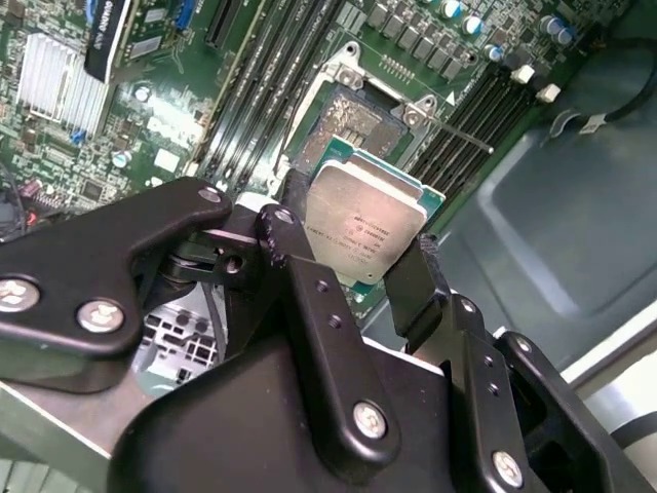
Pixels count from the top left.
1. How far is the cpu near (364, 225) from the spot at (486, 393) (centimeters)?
7.4 centimetres.
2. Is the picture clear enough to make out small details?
Mostly, though slightly soft
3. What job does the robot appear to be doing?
Installing or removing a computer processor
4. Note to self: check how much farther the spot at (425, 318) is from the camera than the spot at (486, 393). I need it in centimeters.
4.4 centimetres.
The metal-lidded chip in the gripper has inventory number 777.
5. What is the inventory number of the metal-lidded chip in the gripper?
Its inventory number is 777.
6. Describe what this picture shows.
A black robotic gripper holds a processor with a silver metal lid near an open socket on a green motherboard, with memory slots on both sides of the socket.
